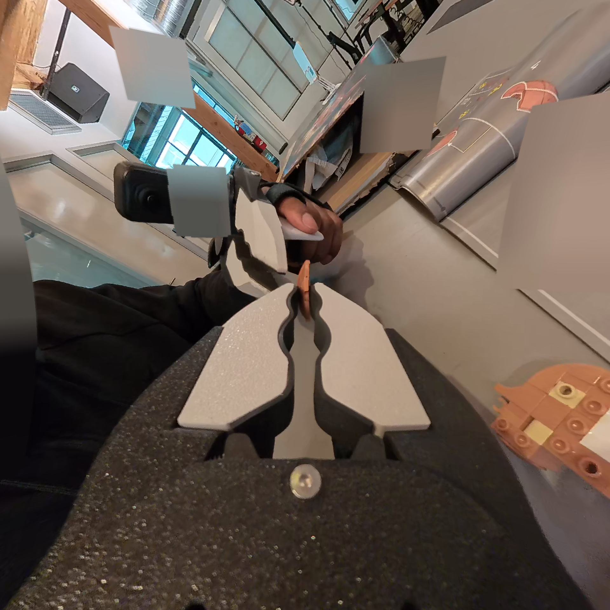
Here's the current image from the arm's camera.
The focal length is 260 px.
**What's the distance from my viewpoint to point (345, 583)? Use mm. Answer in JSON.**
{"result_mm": 38}

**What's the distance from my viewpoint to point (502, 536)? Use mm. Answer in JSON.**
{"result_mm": 43}

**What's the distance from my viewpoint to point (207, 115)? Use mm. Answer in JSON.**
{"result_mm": 2466}

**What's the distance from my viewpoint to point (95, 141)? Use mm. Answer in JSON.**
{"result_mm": 3160}

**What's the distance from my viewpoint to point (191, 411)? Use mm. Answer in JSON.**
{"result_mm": 66}

